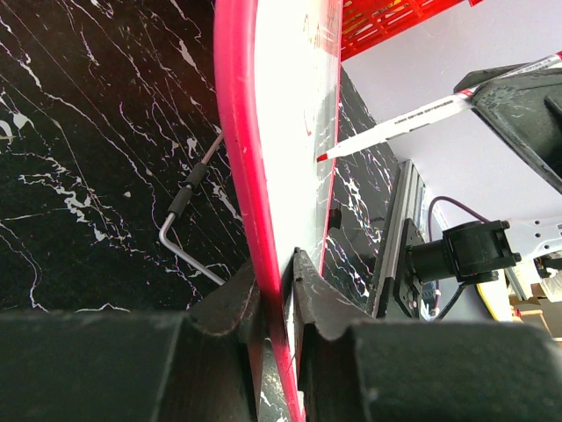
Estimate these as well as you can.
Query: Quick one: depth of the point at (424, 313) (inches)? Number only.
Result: 21.5
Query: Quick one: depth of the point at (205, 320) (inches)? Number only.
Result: 3.0
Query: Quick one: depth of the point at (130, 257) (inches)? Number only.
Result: 9.0
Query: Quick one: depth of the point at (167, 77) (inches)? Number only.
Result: 11.9
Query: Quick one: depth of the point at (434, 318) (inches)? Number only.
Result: 22.9
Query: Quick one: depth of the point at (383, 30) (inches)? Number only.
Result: 18.6
